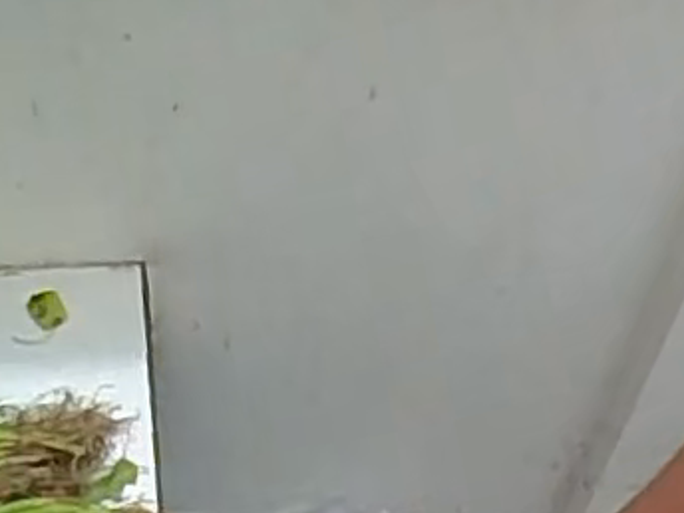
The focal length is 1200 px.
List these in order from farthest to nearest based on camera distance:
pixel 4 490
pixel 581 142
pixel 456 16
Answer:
pixel 581 142, pixel 456 16, pixel 4 490

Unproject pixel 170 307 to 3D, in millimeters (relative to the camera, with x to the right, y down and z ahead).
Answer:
(-148, 44, 1023)

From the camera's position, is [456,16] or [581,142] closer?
[456,16]

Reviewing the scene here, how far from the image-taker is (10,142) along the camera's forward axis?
2.935 ft

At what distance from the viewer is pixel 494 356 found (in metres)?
1.130

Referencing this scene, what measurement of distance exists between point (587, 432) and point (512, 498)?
0.417 feet

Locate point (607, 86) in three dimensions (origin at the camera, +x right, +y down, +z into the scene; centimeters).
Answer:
(20.0, -12.8, 92.8)

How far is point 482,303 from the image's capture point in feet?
3.548

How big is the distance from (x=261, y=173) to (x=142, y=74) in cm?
13.4

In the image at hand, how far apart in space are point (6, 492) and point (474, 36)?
18.16 inches

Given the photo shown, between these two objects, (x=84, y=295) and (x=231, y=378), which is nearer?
(x=84, y=295)

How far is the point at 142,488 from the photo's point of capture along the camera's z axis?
0.834 metres

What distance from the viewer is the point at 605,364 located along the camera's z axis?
1.165 metres

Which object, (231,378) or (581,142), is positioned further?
(231,378)

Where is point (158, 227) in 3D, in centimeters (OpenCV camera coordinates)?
(-15.0, -2.3, 97.3)

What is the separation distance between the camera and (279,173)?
0.951 m

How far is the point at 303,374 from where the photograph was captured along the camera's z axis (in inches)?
43.20

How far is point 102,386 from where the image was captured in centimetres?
87.2

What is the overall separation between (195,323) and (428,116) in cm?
27.9

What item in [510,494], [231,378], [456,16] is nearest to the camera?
[456,16]

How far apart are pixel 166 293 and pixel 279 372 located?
14.1cm

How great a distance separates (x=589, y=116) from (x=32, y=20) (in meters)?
0.428

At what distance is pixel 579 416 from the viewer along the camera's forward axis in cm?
120.0
